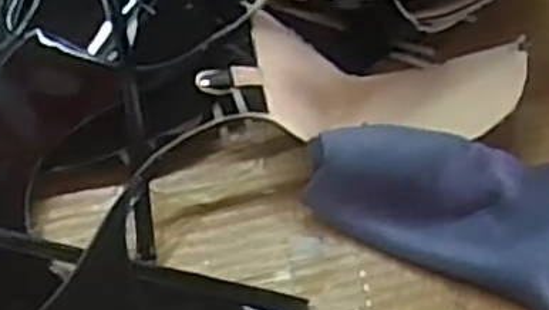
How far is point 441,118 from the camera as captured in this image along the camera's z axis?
17.64 inches

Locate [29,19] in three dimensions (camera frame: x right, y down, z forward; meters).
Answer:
(-0.134, -0.074, 0.478)

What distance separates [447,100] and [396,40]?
0.199ft

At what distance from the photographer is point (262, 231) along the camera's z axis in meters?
0.447

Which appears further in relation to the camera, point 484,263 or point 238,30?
point 238,30

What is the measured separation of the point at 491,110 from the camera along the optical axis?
0.439 meters

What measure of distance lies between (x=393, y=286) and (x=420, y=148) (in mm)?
70

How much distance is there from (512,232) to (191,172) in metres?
0.174

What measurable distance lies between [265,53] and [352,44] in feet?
0.203

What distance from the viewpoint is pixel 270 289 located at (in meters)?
0.422

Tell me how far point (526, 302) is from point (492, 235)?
1.48 inches

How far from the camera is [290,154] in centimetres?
47.0

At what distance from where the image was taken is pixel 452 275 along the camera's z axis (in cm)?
42.4

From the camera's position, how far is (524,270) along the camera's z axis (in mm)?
415

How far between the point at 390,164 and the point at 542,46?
0.477ft

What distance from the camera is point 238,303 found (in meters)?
0.415

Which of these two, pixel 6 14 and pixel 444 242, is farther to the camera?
pixel 6 14

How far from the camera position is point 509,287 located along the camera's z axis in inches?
16.35

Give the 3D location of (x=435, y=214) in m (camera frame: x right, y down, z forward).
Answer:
(0.082, 0.030, 0.431)

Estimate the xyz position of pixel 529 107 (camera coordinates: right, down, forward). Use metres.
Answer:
(0.144, -0.027, 0.477)

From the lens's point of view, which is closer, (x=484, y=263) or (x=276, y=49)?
(x=484, y=263)
